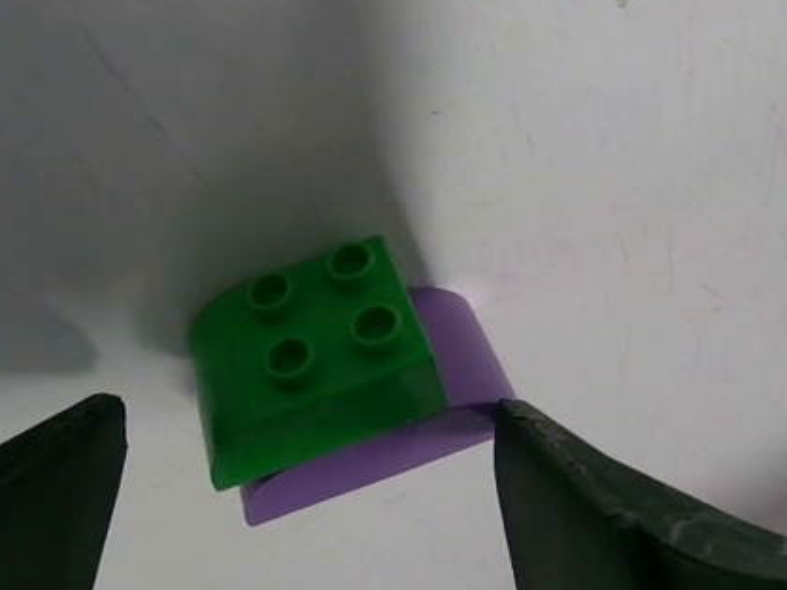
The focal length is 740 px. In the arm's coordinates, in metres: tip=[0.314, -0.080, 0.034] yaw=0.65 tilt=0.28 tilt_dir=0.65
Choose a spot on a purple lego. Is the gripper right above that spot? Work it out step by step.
Purple lego: pixel (468, 368)
Spot straight below the gripper: (304, 412)
Error right in the image ≈ 0.035 m
Error up in the image ≈ 0.003 m
Image right, in the arm's axes = (cos(yaw), sin(yaw)) = (cos(0.65), sin(0.65)) = (0.796, 0.605)
Image up, in the arm's axes = (-sin(yaw), cos(yaw)) = (-0.605, 0.796)
Move = error right × image right + error up × image up = 0.035 × (0.796, 0.605) + 0.003 × (-0.605, 0.796) = (0.026, 0.024) m
Target = tip + move = (0.314, -0.080) + (0.026, 0.024) = (0.340, -0.056) m
Length of the move = √(0.026² + 0.024²) = 0.035 m
Lined up (within 0.02 m)? 0.035 ≥ 0.02, so no
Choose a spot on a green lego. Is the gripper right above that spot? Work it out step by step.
Green lego: pixel (314, 355)
Spot straight below the gripper: (304, 412)
Error right in the image ≈ 0.002 m
Error up in the image ≈ 0.021 m
Image right, in the arm's axes = (cos(yaw), sin(yaw)) = (cos(0.65), sin(0.65)) = (0.796, 0.605)
Image up, in the arm's axes = (-sin(yaw), cos(yaw)) = (-0.605, 0.796)
Move = error right × image right + error up × image up = 0.002 × (0.796, 0.605) + 0.021 × (-0.605, 0.796) = (-0.011, 0.018) m
Target = tip + move = (0.314, -0.080) + (-0.011, 0.018) = (0.303, -0.062) m
Length of the move = √((-0.011)² + 0.018²) = 0.021 m
Lined up (within 0.02 m)? 0.021 ≥ 0.02, so no
